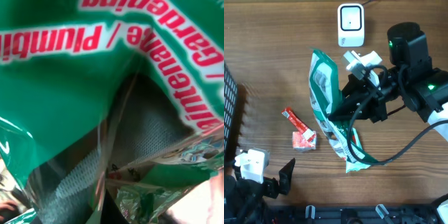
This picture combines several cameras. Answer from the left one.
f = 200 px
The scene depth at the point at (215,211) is 431mm.
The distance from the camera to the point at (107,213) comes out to 62mm.
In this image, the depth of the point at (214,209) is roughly 435mm.
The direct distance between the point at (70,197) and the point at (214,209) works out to 459mm.
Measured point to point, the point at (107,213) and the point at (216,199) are 465mm apart.
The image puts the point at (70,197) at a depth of 65mm.
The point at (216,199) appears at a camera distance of 447mm.
